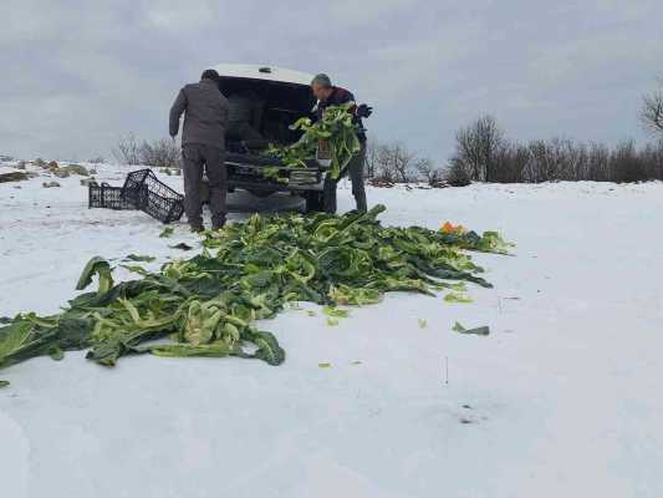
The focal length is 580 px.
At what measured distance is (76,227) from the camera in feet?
24.5

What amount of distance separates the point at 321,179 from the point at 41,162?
13.3m

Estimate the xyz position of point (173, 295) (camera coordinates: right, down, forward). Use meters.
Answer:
(-0.90, 0.27, 3.28)

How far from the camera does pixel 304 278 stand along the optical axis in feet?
12.9

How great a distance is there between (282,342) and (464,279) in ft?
7.14

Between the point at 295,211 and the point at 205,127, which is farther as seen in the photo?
the point at 295,211

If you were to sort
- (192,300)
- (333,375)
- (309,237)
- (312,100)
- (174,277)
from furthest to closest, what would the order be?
1. (312,100)
2. (309,237)
3. (174,277)
4. (192,300)
5. (333,375)

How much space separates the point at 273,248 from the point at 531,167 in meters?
45.4

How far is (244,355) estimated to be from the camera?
2.71m

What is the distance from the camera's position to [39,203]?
1059 cm

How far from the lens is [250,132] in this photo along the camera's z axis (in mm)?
8681

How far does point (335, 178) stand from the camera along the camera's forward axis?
775 centimetres

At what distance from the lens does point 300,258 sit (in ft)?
13.9

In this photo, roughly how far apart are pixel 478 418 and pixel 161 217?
6.41m

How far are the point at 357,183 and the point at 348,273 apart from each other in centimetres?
395

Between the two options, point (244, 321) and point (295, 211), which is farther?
point (295, 211)

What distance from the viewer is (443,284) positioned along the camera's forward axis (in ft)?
14.4

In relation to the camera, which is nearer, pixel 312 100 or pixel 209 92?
pixel 209 92

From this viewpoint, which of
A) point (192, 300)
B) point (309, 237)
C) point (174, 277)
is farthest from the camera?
point (309, 237)

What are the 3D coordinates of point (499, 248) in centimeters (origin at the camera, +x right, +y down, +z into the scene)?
(187, -1, 655)

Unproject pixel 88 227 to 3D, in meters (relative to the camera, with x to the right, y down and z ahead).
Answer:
(-3.16, -0.28, 7.43)

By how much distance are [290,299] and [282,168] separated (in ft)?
13.8

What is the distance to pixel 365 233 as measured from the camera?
5343 mm
